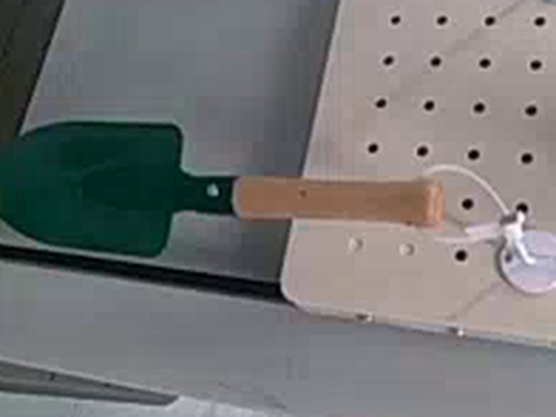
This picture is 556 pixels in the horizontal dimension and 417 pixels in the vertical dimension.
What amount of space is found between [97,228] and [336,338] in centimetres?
15.2

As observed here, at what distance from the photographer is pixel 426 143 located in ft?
1.118

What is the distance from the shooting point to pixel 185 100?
459 mm

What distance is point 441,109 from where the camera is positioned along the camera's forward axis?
344 millimetres

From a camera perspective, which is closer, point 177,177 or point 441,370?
point 177,177

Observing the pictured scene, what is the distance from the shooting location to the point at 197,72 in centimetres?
46.4

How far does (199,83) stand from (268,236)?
0.438 feet

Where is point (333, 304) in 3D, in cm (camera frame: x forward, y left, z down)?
(32.9, -3.0, 5.2)

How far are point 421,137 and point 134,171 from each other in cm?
15.7

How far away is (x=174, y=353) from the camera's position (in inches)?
15.74

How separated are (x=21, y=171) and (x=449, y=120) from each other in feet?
0.716

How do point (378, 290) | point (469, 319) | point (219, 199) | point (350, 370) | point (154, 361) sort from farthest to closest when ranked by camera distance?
point (154, 361) > point (350, 370) > point (378, 290) > point (469, 319) > point (219, 199)

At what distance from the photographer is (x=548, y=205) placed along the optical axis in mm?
306

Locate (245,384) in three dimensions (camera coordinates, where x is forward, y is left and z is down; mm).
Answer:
(376, 18, 107)

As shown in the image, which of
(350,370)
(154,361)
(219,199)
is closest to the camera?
(219,199)

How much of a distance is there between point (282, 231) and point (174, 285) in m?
0.074

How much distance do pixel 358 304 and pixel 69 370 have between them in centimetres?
21.4

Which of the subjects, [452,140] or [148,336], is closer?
[452,140]

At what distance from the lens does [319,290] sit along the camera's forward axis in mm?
334

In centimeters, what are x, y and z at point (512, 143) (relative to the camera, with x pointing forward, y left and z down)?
(32.3, -12.8, -3.6)

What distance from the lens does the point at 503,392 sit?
318mm

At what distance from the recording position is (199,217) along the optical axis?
42.4 centimetres
